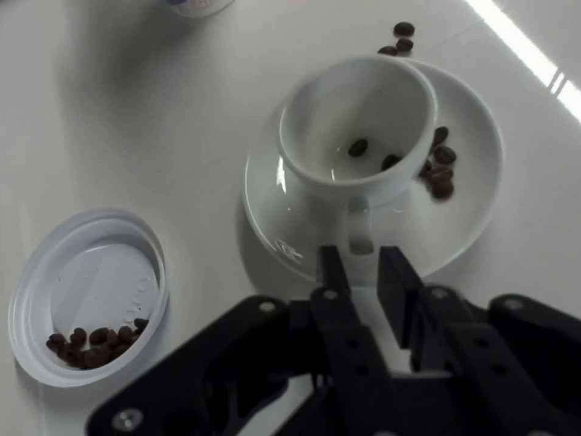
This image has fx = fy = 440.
(1) Is the white lid-like dish at pixel (89, 297) more distant from the camera than 52 centimetres? Yes or no?
Solution: No
(2) If I'm looking through this camera, how far away is the white tea cup at pixel (373, 91)?
Solution: Roughly 18.8 centimetres
(3) How far away from the viewer does pixel (20, 209) sit?
Solution: Roughly 29.0 centimetres
(4) Can you tell how far pixel (45, 113) is from the camera?
Solution: Roughly 32.0 centimetres
(5) What's the camera depth reading for pixel (344, 123)?
Solution: Roughly 20.1 centimetres
